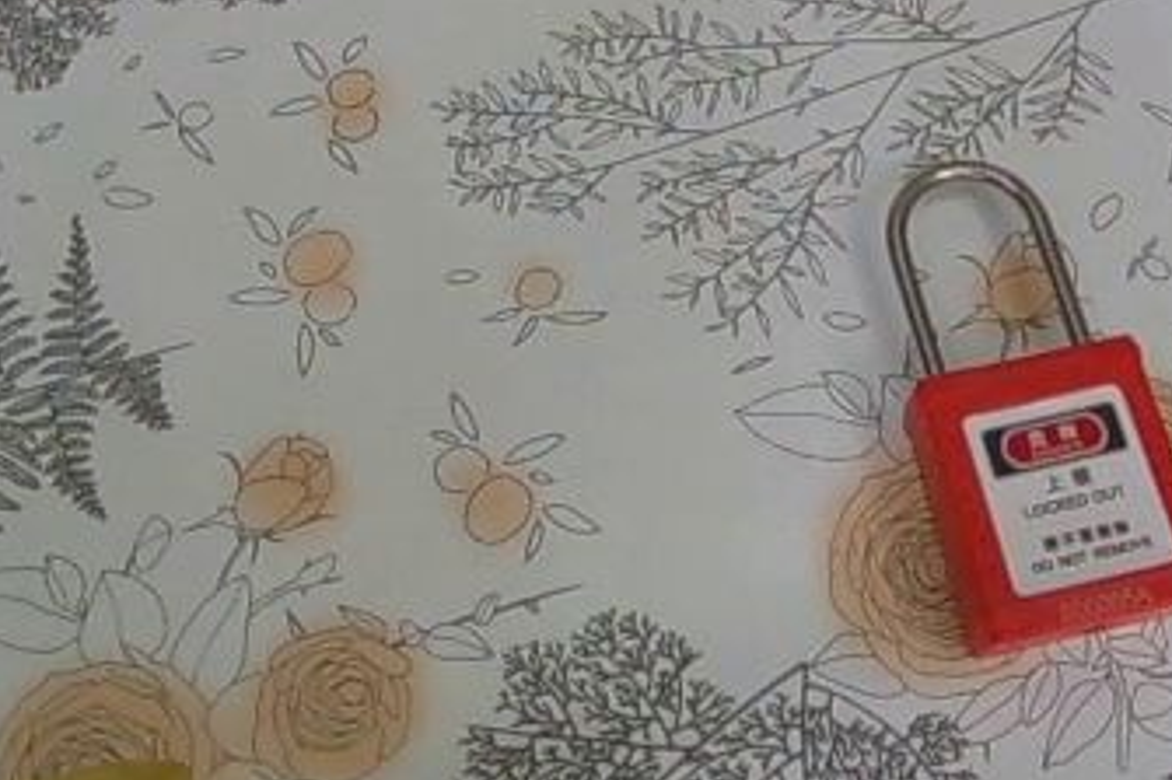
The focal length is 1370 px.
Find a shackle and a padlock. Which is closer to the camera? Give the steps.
Shackle: at (939, 176), depth ≈ 24.9 cm
Padlock: at (1065, 512), depth ≈ 21.7 cm
Compare the depths: 21.7 < 24.9
Closer: padlock
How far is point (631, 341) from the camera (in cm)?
25.2
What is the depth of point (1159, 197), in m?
0.259
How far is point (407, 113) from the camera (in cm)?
27.1
